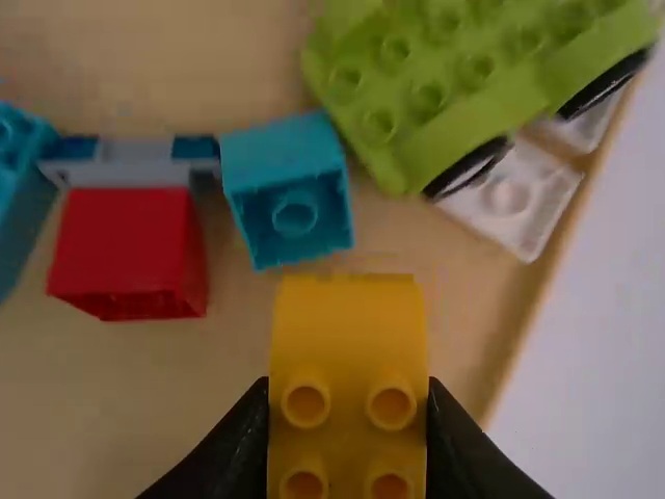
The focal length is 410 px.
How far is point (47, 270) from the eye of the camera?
12.7cm

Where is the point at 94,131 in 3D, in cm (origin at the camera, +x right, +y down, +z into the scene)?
(-7.9, -3.9, 12.8)

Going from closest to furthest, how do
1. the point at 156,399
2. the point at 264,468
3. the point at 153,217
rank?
the point at 264,468
the point at 153,217
the point at 156,399

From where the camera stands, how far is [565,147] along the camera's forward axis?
0.13 meters

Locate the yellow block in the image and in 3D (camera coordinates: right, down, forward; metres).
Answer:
(348, 337), at (0.001, 0.017, 0.083)

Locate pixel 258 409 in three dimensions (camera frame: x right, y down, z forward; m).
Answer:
(-0.016, 0.029, 0.076)

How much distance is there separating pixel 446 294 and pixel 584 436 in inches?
2.98

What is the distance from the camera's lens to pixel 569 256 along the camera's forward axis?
0.15 meters

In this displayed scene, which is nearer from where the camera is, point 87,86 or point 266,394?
point 266,394

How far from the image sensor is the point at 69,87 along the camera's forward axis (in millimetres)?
127

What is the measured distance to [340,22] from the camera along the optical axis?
0.10 m

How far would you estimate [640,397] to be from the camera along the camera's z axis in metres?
0.15

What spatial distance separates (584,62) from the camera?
0.10m

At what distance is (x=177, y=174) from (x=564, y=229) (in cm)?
12.2

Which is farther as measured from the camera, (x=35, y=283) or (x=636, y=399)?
(x=636, y=399)

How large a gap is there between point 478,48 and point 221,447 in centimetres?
11.3

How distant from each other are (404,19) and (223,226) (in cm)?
8.1

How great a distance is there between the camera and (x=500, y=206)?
0.13 meters
